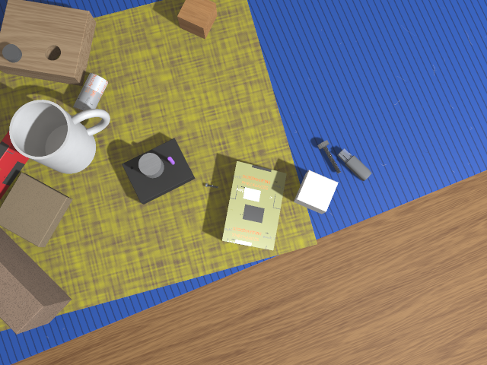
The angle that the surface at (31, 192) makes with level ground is 0 deg.
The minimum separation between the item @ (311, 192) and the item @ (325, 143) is 16 millimeters.
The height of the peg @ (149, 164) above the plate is 25 millimeters.
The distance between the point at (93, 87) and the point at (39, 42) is 89 millimeters.
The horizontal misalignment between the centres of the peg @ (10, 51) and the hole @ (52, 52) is 50 millimeters.
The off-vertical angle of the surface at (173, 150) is 90 deg.
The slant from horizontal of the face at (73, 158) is 90 deg.
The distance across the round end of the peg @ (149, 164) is 28 millimeters.
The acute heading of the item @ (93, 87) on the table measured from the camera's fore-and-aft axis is 24 deg.
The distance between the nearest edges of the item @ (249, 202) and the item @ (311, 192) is 15 millimeters.
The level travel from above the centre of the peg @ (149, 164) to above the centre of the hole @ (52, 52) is 194 millimeters.
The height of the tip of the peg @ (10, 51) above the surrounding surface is 10 millimeters.
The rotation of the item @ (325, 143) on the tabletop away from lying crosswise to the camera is 62 deg.
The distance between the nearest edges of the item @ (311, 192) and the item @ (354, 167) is 31 millimeters.
